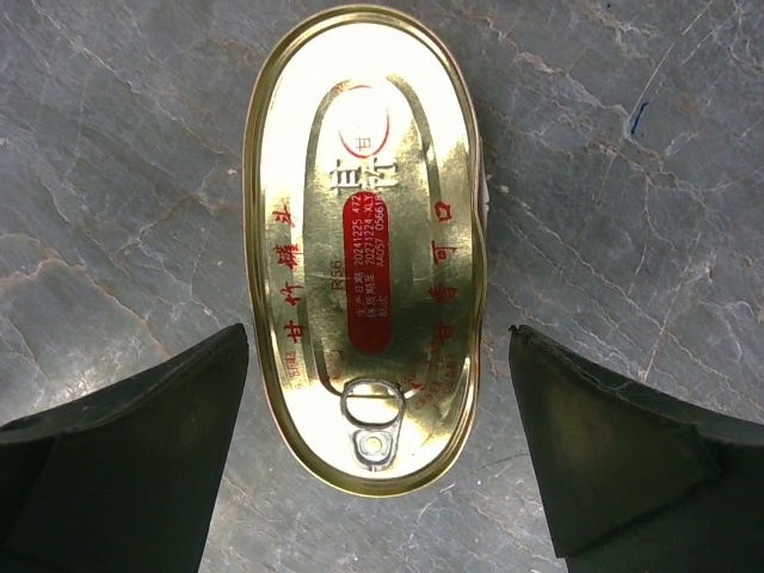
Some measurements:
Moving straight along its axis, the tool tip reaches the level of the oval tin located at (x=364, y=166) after 0.032 meters.
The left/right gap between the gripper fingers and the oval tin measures 0.003 meters to the left.
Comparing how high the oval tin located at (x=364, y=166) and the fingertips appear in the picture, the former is higher.
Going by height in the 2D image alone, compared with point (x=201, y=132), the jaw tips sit lower.
